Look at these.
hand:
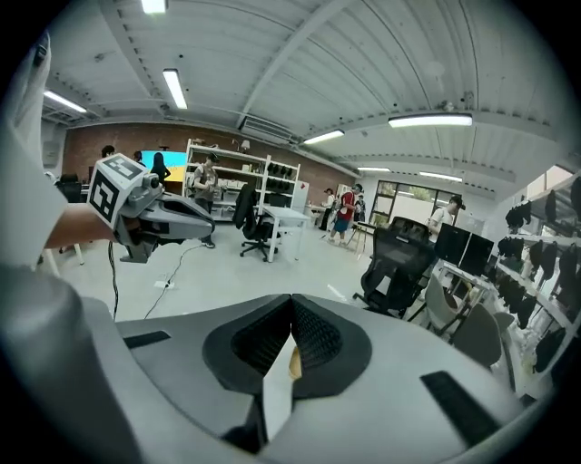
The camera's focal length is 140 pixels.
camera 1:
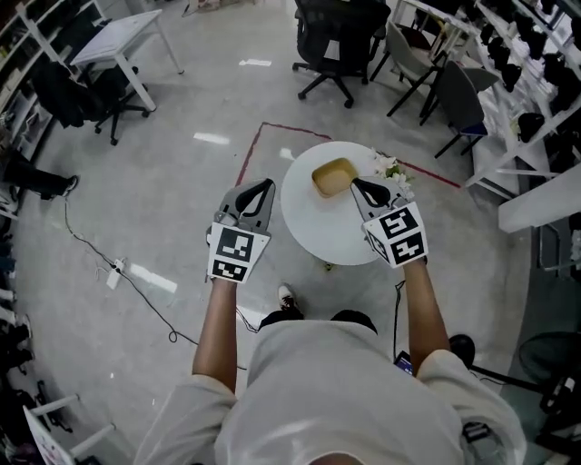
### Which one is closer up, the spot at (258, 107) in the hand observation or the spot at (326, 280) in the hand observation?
the spot at (326, 280) in the hand observation

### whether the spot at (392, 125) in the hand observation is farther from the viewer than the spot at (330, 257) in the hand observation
no

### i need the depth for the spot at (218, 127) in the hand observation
10.5 feet

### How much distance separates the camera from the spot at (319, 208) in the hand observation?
17.5 feet

